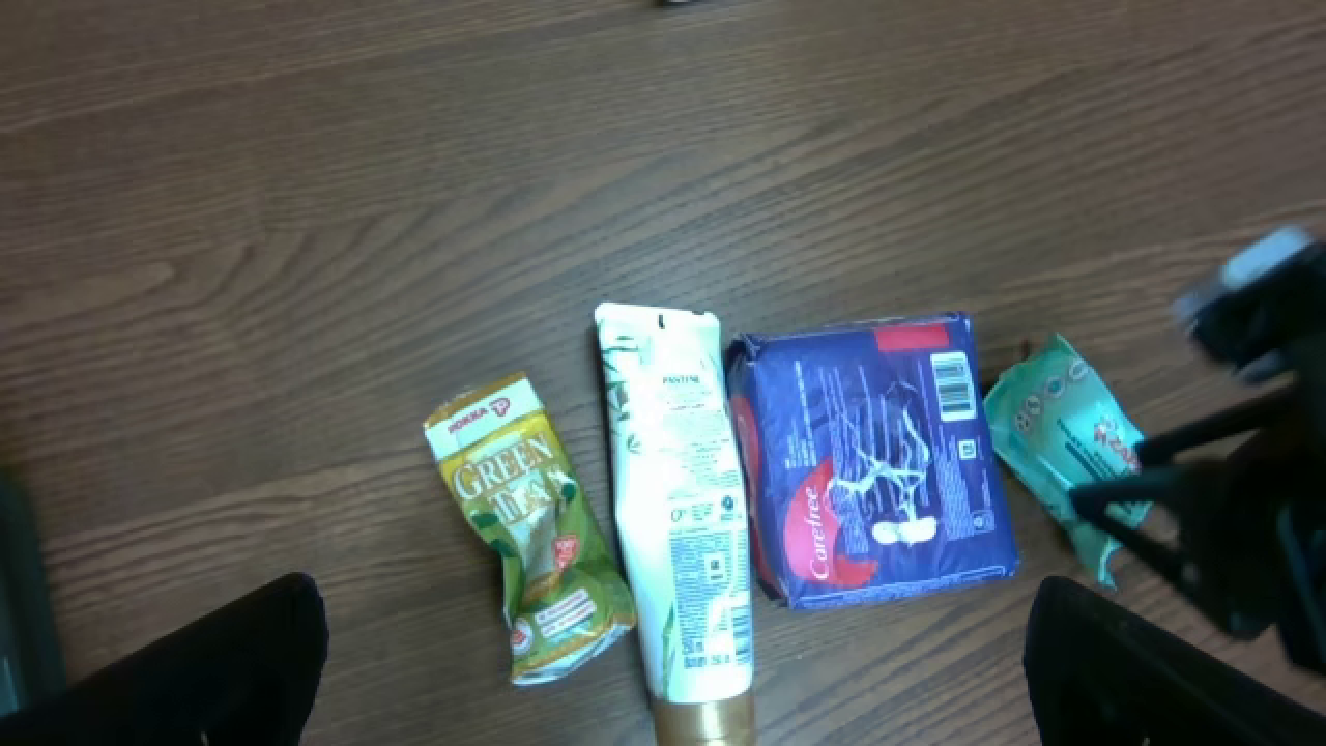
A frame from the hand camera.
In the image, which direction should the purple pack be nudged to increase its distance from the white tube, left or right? Right
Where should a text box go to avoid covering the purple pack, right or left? Left
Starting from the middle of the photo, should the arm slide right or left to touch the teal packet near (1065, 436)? Right
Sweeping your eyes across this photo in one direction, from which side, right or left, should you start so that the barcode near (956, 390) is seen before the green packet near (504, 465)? Right
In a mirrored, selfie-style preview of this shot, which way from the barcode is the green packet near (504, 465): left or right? Right
